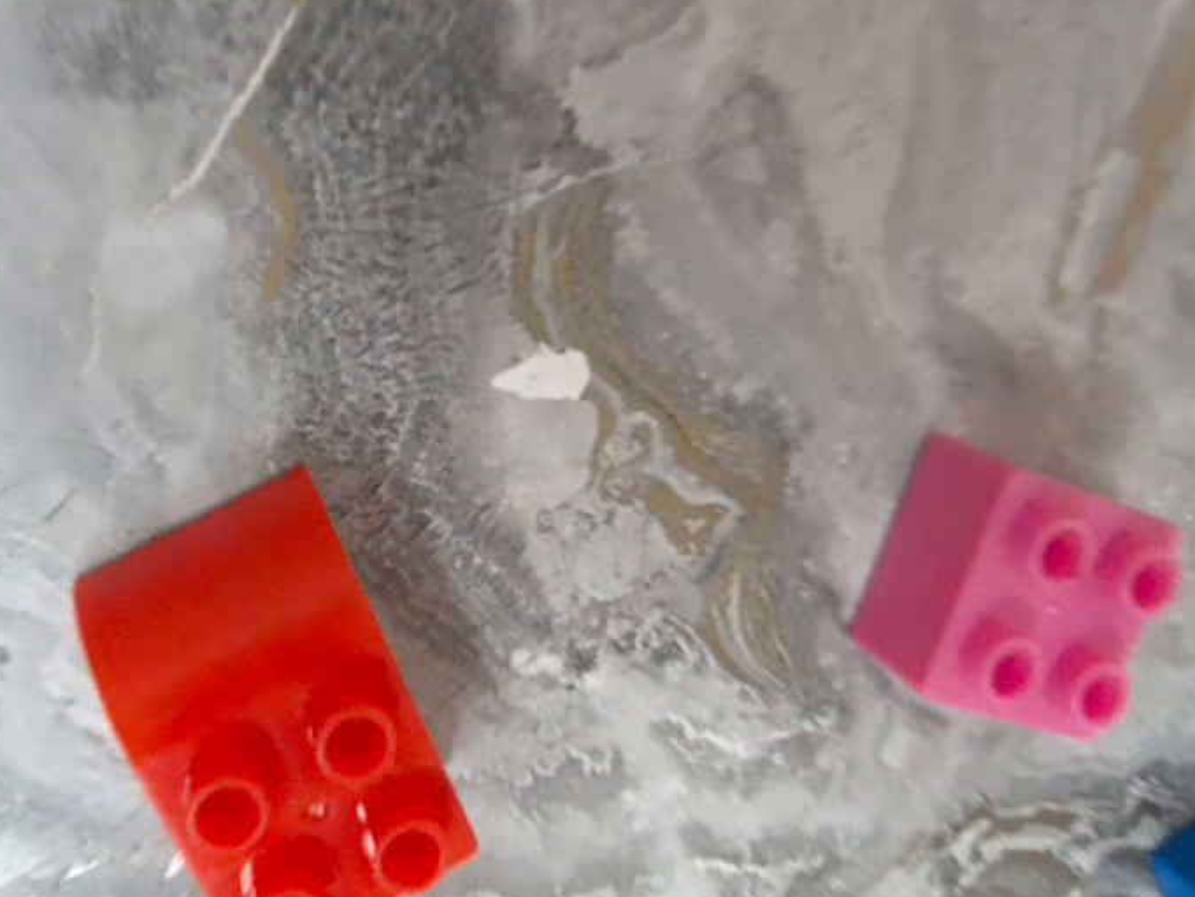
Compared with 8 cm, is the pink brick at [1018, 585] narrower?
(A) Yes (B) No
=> A
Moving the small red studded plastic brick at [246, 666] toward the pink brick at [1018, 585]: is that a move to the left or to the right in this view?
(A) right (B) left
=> A
